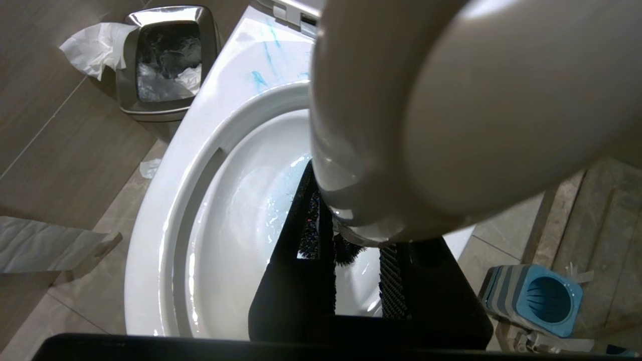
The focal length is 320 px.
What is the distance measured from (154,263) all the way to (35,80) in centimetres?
41.3

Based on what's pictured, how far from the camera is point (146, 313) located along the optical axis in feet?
1.137

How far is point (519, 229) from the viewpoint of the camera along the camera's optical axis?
77.7 centimetres

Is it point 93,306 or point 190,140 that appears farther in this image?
point 93,306

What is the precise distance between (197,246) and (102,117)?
1.443 feet

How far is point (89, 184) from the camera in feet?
2.389

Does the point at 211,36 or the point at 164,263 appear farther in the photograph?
the point at 211,36

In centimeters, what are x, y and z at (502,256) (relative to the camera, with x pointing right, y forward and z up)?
(42.9, 75.5, -18.2)

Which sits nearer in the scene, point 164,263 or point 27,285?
point 164,263

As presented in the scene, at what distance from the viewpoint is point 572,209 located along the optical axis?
30.17 inches

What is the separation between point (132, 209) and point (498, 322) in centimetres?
91.9

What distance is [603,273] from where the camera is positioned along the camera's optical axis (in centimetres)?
72.7

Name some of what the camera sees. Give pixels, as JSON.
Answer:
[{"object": "brush handle", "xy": [427, 100]}]

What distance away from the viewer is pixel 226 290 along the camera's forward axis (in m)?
0.450

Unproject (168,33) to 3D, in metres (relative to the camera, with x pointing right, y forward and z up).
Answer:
(-0.291, 0.616, 0.280)

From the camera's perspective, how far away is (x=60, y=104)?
0.583 m

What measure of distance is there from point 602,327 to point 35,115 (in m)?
1.188

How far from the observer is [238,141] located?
1.521 ft
